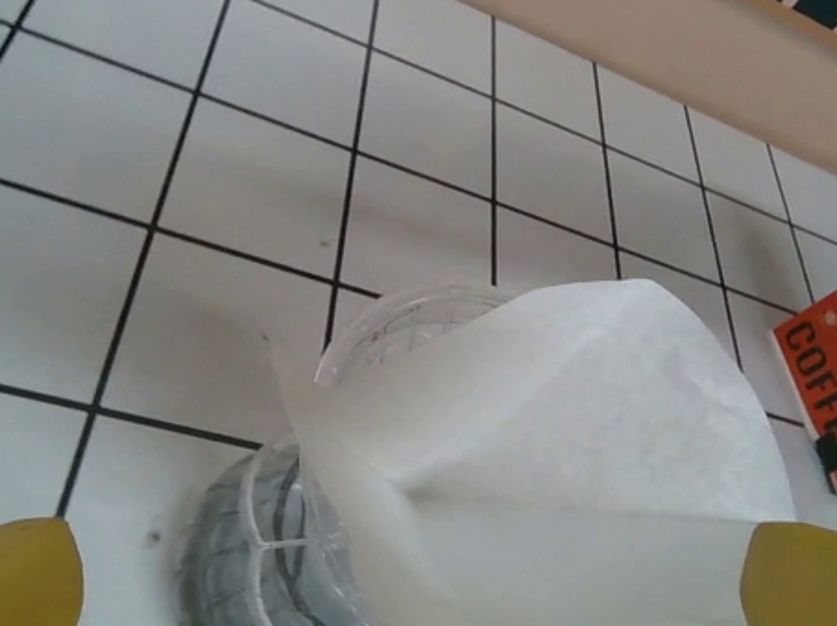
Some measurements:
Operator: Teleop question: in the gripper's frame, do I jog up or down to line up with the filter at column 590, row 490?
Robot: down
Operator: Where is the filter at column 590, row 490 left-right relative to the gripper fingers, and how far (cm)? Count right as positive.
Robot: +3.9
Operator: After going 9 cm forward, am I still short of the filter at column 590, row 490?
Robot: No.
